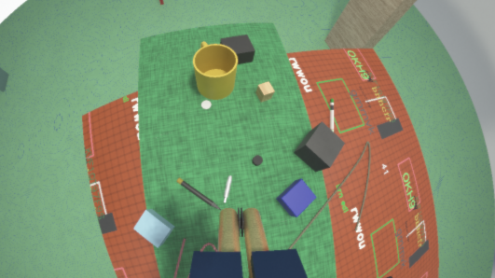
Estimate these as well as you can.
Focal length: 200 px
<question>Is the block seen at 320,147 to the gripper's left or to its right?
Options: right | left</question>
<answer>right</answer>
<question>Is the cap seen at 257,160 to the gripper's left or to its right?
Options: left | right</question>
<answer>right</answer>
<question>Is the block seen at 296,198 to the gripper's left or to its right?
Options: right | left</question>
<answer>right</answer>
